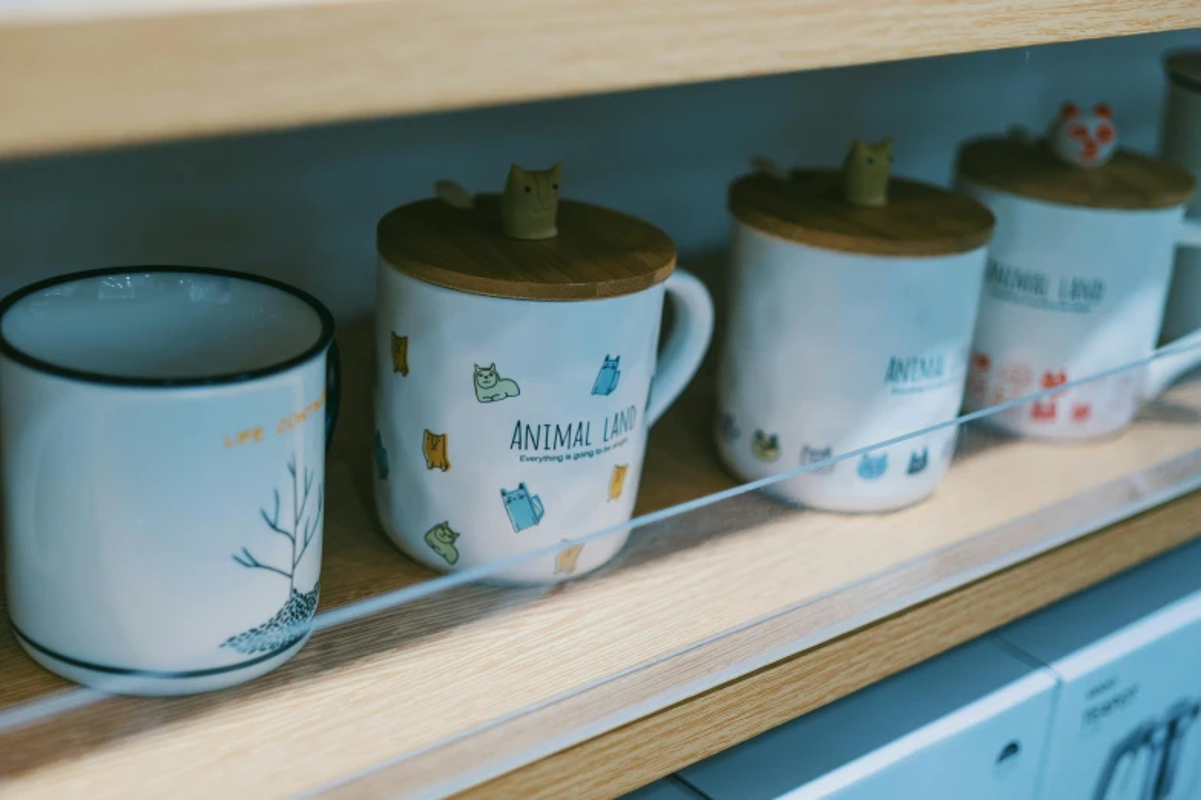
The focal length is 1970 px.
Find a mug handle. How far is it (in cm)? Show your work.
Position in the image: (681, 342)
Opposite edges: (649, 426), (695, 278)
Size in the image = √((695 − 649)² + (426 − 278)²) = 155 px
Actual size ≈ 4.9 cm
Depth = focal length × actual size / size in the image = 1970 × 4.9 / 155 = 62.3 cm
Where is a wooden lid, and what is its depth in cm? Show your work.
Position in the image: (526, 262)
Opposite edges: (376, 241), (674, 262)
Size in the image = √((674 − 376)² + (262 − 241)²) = 299 px
Actual size ≈ 8.5 cm
Depth = focal length × actual size / size in the image = 1970 × 8.5 / 299 = 56.0 cm
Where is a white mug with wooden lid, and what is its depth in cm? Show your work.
Position in the image: (522, 379)
Opposite edges: (479, 566), (556, 180)
Size in the image = √((556 − 479)² + (566 − 180)²) = 394 px
Actual size ≈ 11.2 cm
Depth = focal length × actual size / size in the image = 1970 × 11.2 / 394 = 56.0 cm
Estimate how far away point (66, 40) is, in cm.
39.0
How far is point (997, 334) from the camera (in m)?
0.69
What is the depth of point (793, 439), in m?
0.63
